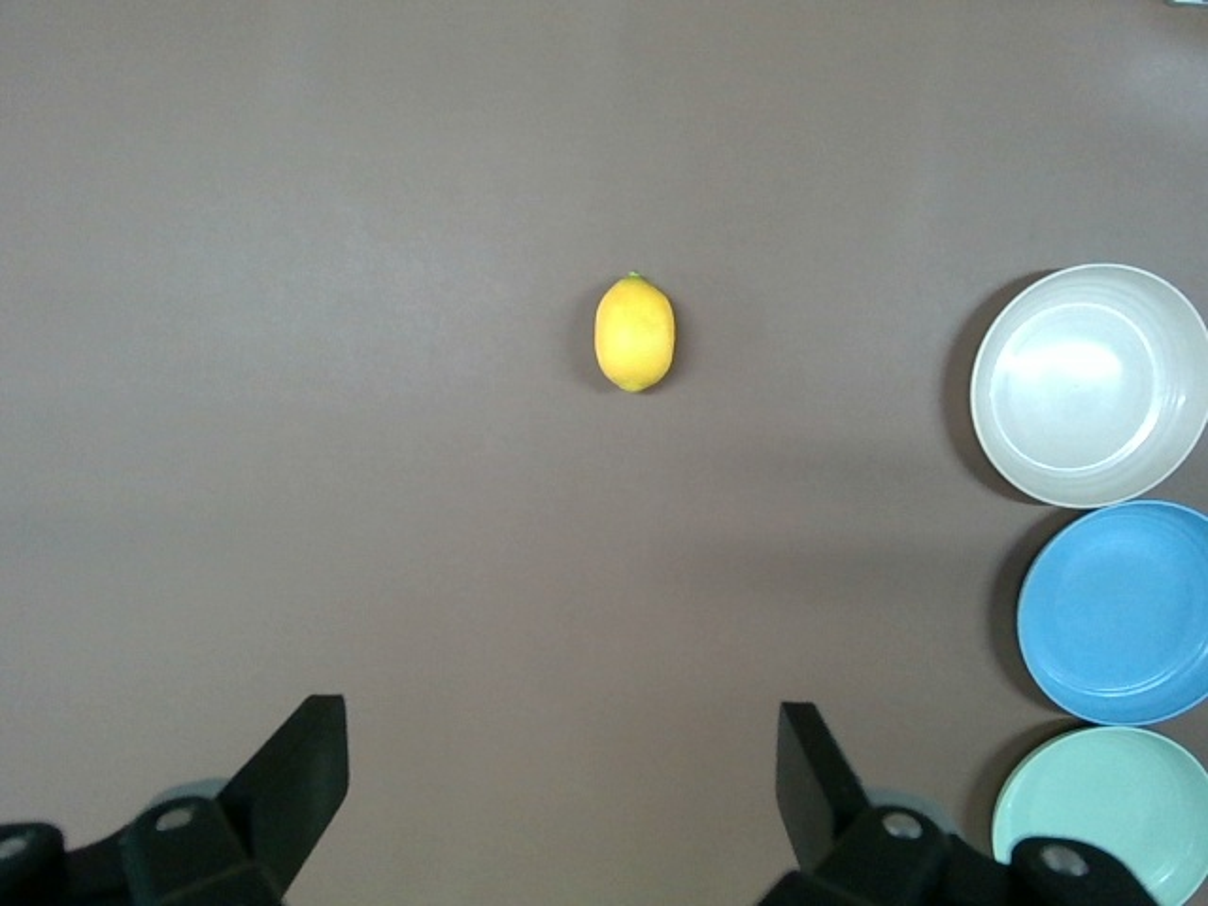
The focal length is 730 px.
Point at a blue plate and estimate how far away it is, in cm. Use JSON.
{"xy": [1114, 599], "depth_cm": 62.7}
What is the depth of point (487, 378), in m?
0.610
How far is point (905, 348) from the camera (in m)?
0.607
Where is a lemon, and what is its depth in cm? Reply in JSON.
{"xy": [635, 319], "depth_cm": 54.9}
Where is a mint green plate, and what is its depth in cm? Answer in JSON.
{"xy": [1122, 791], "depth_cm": 64.6}
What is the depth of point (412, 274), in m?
0.598
